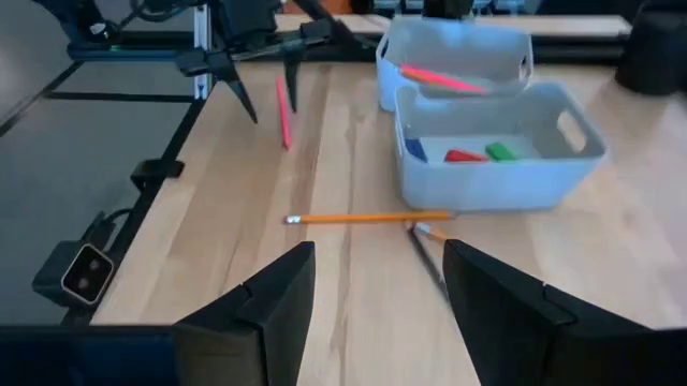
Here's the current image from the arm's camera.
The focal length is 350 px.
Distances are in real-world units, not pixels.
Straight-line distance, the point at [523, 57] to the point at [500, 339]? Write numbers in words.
fifty centimetres

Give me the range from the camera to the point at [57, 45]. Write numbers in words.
two hundred thirty-nine centimetres

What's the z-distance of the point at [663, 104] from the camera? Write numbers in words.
fifty centimetres

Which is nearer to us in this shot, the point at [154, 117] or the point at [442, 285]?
the point at [442, 285]

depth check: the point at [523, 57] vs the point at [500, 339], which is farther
the point at [523, 57]

